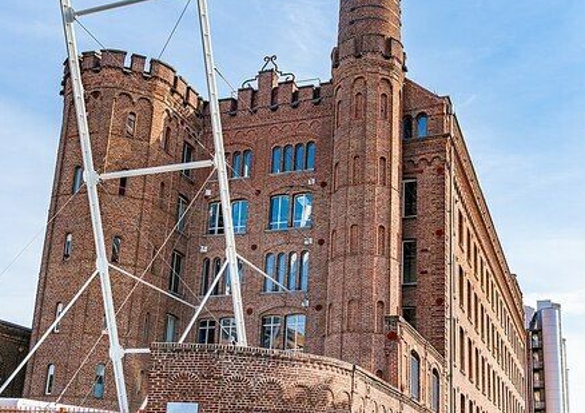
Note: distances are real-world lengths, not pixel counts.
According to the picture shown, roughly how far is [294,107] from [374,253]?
1000 centimetres

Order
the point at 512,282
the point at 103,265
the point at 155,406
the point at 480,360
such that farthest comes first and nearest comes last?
the point at 512,282
the point at 480,360
the point at 103,265
the point at 155,406

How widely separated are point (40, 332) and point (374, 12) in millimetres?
20014

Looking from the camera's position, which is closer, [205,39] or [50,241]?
[205,39]

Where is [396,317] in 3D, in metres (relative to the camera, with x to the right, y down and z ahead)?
(3.60, 3.85, 28.11)

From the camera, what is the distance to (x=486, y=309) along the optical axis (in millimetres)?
48147

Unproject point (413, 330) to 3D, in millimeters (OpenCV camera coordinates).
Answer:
(4433, 4550, 29644)

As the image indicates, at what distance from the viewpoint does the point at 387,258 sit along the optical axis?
32263mm

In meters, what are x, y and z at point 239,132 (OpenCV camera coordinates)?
(-2.60, -3.63, 39.91)

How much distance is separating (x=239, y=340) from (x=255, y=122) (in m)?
18.9

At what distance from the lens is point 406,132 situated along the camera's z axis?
37026mm

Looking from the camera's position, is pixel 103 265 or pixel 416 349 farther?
pixel 416 349

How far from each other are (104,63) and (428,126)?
1500 cm

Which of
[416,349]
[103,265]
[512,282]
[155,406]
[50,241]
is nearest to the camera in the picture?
[155,406]

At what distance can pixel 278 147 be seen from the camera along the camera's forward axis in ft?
127

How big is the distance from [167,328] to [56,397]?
19.1ft

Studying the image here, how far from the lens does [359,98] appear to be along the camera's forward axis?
34.8 m

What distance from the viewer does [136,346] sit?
34.0 meters

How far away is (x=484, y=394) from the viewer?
1735 inches

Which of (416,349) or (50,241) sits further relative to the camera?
(50,241)

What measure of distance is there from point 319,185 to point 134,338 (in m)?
10.6

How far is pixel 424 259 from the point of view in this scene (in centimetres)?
3446

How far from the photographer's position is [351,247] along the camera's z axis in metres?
32.6
